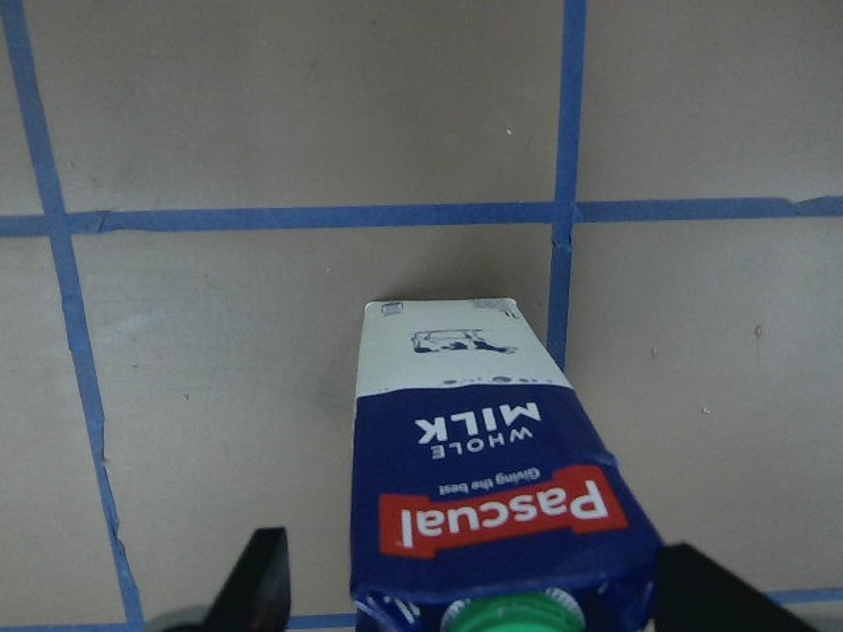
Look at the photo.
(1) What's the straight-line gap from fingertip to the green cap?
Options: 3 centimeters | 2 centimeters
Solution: 3 centimeters
